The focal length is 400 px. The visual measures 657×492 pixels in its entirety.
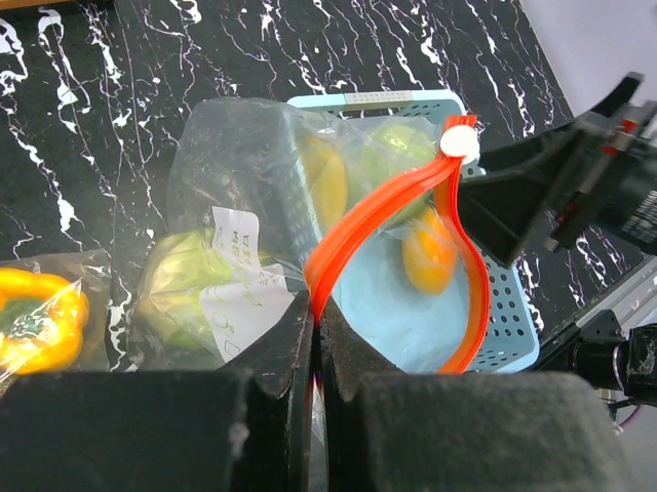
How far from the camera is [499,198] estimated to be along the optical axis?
0.257 metres

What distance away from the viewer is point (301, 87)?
45.3cm

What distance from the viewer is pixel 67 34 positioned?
36.5 centimetres

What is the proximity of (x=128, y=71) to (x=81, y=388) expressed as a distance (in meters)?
0.426

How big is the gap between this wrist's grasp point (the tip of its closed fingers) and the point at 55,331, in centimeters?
20.2

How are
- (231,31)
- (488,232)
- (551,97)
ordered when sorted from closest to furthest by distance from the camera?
(488,232)
(231,31)
(551,97)

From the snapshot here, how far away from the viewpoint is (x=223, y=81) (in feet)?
1.369

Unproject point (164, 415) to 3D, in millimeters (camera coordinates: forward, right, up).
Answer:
(31, -12, -13)

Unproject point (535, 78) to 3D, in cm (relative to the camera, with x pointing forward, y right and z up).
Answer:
(62.4, 33.6, 26.7)

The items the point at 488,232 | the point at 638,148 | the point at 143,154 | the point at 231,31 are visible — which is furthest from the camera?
the point at 231,31

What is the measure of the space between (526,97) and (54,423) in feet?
2.318

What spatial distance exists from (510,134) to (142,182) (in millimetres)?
495

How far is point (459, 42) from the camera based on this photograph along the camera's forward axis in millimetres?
571

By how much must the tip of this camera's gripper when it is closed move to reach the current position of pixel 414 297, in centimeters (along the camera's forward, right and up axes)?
(30.3, 10.6, -3.6)

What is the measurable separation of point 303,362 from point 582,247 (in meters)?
0.639

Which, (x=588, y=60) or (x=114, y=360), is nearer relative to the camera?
(x=114, y=360)

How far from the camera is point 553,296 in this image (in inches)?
21.58

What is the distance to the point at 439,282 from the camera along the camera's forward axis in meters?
0.425

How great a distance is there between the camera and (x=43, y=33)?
35.8cm

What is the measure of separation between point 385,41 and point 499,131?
0.671 feet

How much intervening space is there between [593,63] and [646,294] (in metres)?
0.380

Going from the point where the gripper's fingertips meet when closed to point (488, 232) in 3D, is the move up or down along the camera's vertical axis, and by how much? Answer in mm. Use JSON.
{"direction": "up", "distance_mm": 30}

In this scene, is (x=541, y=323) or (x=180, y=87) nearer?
(x=180, y=87)

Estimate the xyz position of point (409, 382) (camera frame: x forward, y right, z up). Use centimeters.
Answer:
(3.2, 0.7, -1.1)

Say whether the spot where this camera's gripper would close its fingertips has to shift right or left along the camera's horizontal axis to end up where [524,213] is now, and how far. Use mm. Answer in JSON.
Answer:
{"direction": "right", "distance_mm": 128}

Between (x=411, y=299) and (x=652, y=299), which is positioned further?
(x=652, y=299)

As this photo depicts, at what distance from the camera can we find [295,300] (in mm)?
131
